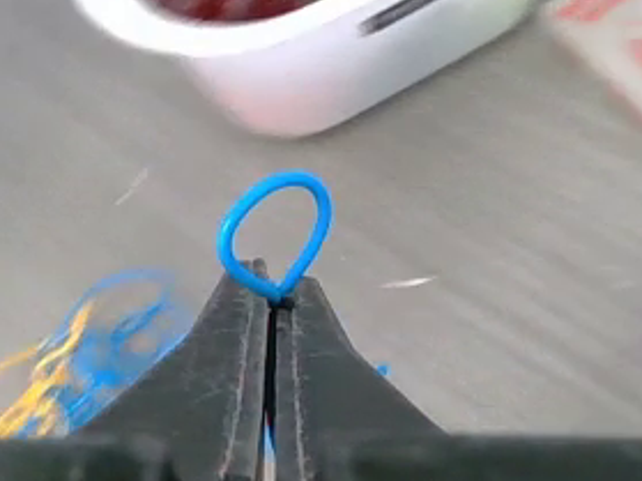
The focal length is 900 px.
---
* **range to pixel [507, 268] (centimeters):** 49.8
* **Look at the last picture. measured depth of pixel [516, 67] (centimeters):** 54.4
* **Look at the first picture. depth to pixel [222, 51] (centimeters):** 41.4
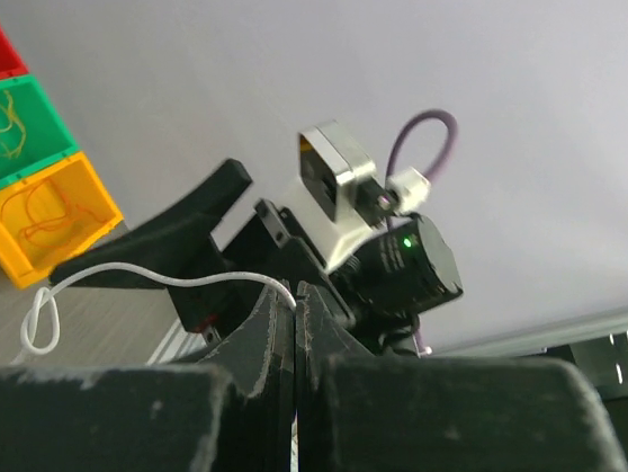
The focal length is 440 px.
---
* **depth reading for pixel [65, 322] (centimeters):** 63.0
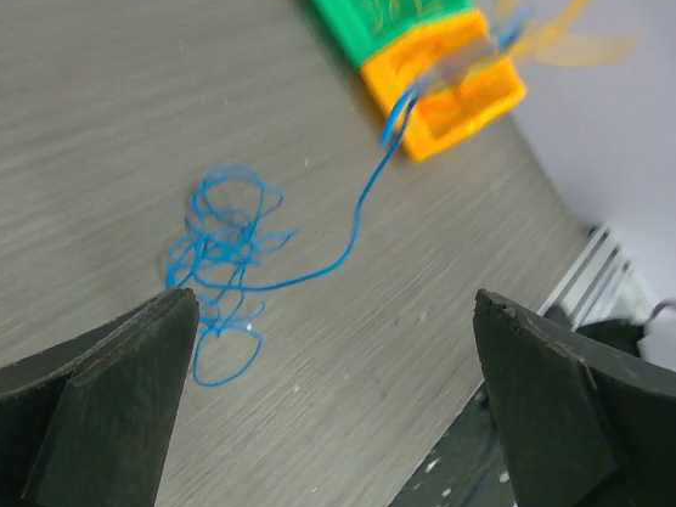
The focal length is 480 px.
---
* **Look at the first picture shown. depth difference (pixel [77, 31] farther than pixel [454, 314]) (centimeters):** 13.2
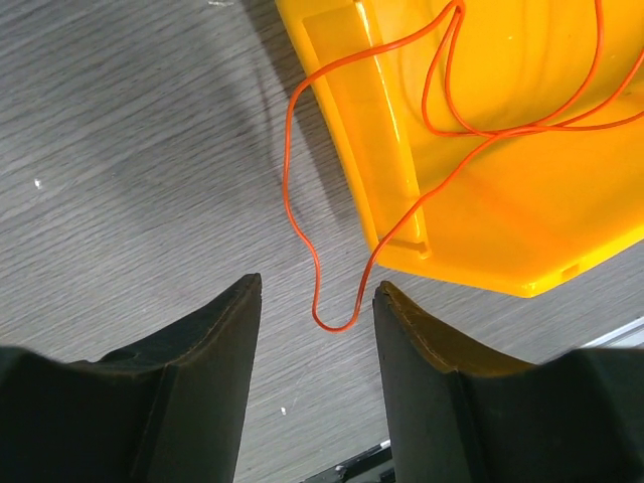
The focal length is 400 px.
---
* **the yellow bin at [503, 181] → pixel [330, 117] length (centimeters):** 9.0
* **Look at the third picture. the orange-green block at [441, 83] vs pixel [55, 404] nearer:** pixel [55, 404]
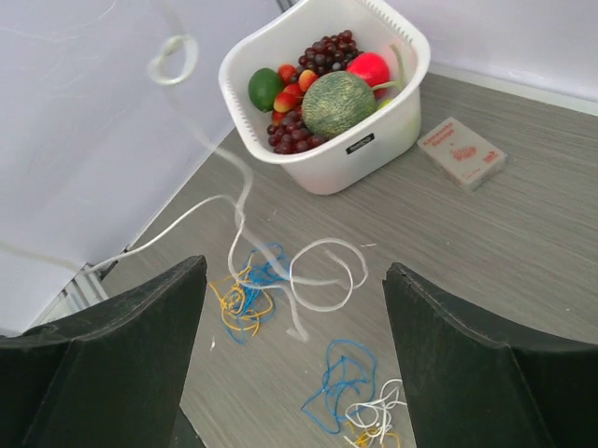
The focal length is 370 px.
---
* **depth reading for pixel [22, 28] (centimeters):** 54.7
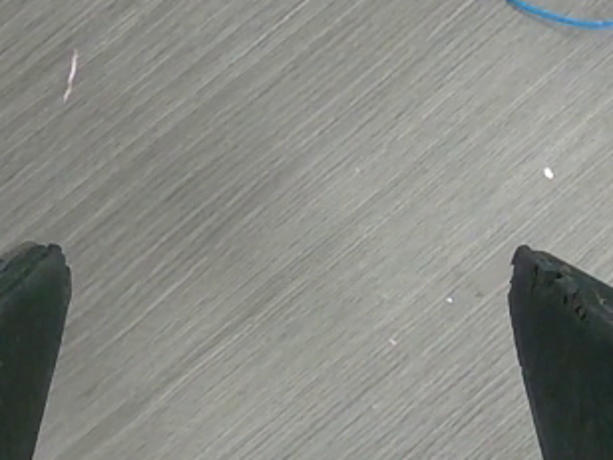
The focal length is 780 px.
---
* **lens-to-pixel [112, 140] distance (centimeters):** 37.5
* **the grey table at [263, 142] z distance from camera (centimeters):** 38.0
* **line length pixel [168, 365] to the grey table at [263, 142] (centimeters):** 11.6
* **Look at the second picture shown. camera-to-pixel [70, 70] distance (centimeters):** 74.3
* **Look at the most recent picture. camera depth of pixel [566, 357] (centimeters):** 12.1
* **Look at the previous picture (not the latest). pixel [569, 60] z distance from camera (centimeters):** 50.5
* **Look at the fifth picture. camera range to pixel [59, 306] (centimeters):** 77.0
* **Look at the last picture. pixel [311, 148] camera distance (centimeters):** 38.1
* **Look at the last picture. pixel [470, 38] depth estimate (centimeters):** 38.5
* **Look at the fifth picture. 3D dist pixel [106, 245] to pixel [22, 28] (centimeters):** 43.4
